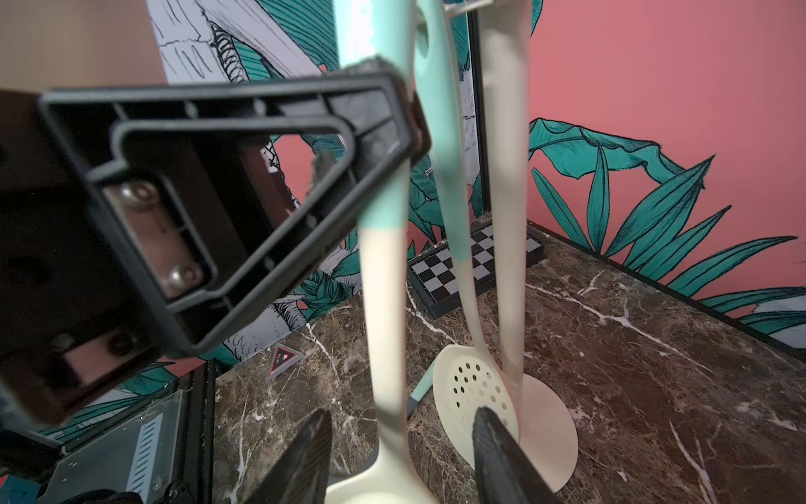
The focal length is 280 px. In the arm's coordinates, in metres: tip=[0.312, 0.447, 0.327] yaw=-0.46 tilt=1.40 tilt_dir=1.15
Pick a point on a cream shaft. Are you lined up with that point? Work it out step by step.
Cream shaft: at (383, 305)
Going straight down, the gripper lands at: (409, 439)
Offset right in the picture ≈ 0.004 m
Offset up in the picture ≈ 0.013 m
Picture right, in the arm's axes = (cos(yaw), sin(yaw)) = (cos(-0.46), sin(-0.46)) = (0.896, -0.444)
Picture up, in the arm's axes = (-sin(yaw), cos(yaw)) = (0.444, 0.896)
Move = offset right · picture right + offset up · picture up = 0.004 · (0.896, -0.444) + 0.013 · (0.444, 0.896) = (0.009, 0.010) m
Target = tip + move = (0.312, 0.447) + (0.009, 0.010) = (0.321, 0.457) m
Distance to move = √(0.009² + 0.010²) = 0.013 m
Lined up (within 0.02 m)? 0.013 < 0.02, so yes
